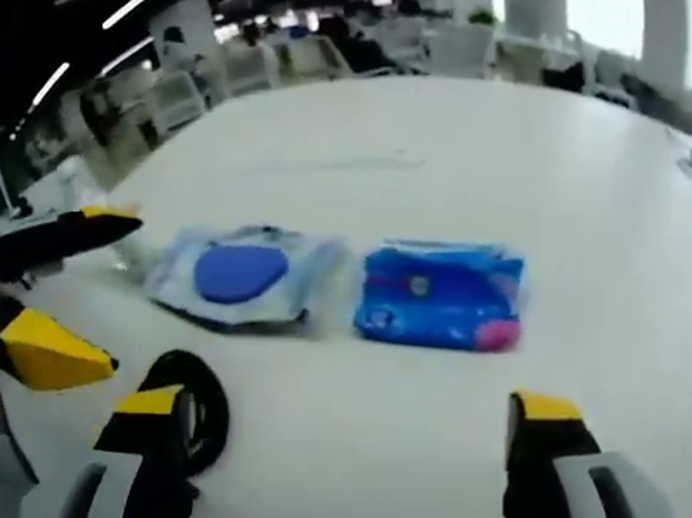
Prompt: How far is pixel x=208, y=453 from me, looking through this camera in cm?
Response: ~16.7 centimeters

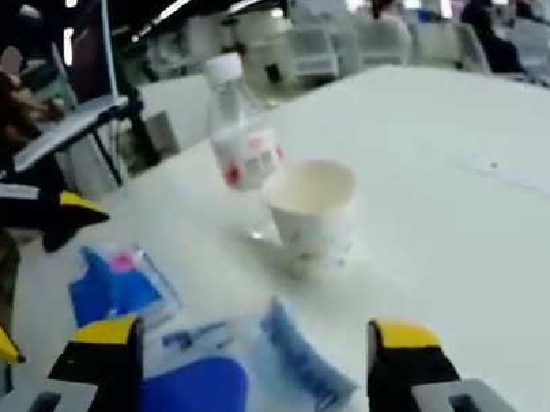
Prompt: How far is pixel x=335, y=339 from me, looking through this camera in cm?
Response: ~18.5 centimeters

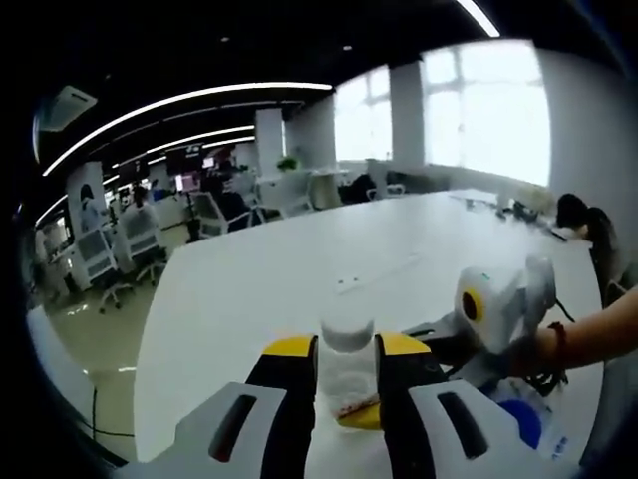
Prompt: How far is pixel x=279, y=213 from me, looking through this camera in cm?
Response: ~211.1 centimeters

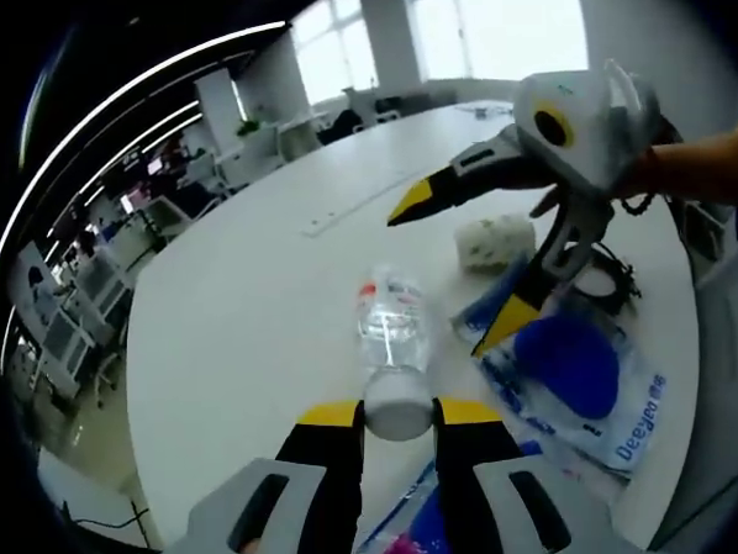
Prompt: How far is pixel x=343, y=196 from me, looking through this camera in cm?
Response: ~52.1 centimeters

